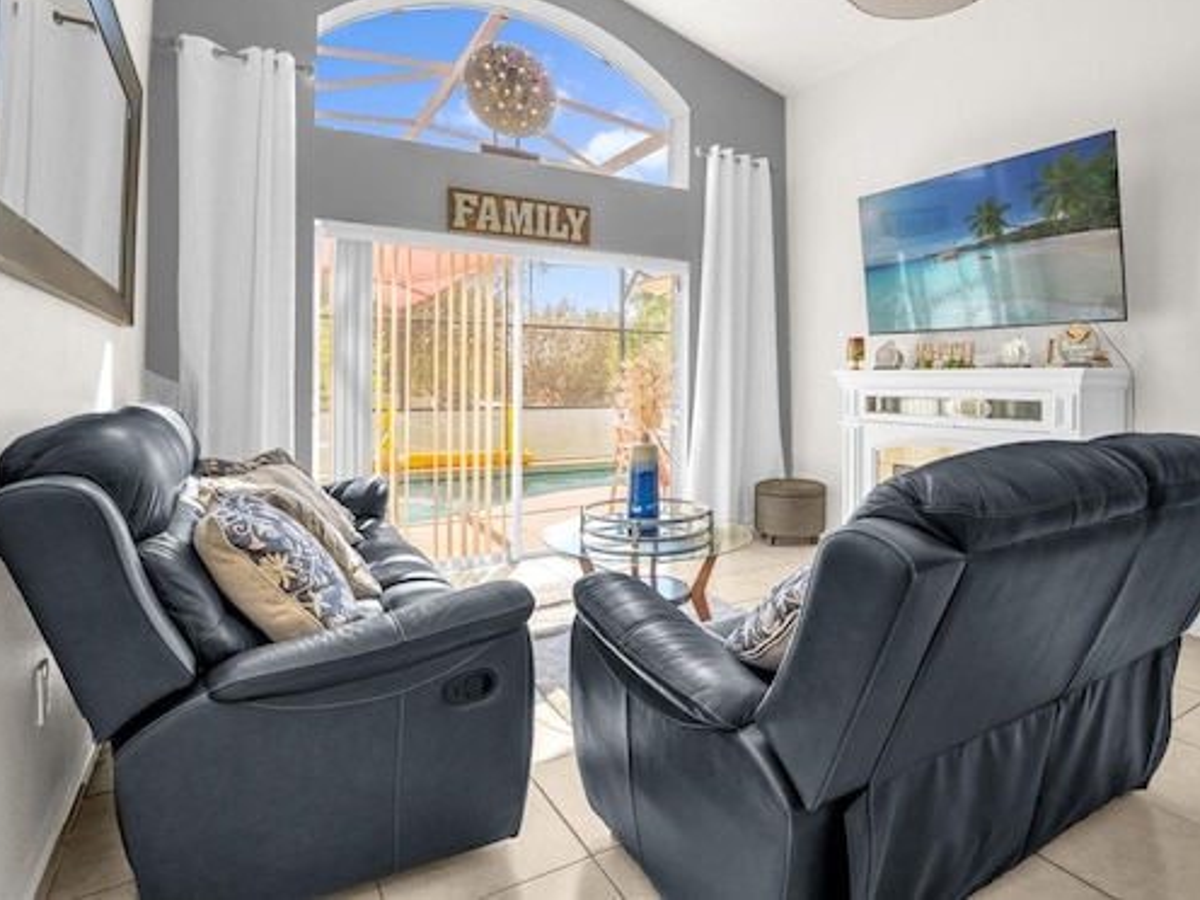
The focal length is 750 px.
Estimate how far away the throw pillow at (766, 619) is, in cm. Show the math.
Edge pixels: (812, 564), (745, 664)
Physical size ~ 23.4 cm
Size in the image = sqrt((812 - 745)**2 + (664 - 564)**2) = 120 px
Distance = focal length * physical size / size in the image = 750 * 23.4 / 120 = 146.2 cm
